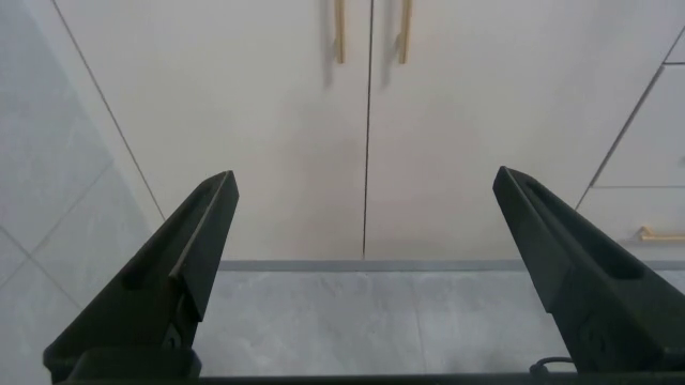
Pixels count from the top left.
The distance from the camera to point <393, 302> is 32.0 in.
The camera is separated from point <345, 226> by 27.2 in.
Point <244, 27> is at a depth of 16.9 in.
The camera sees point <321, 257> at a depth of 29.9 in.
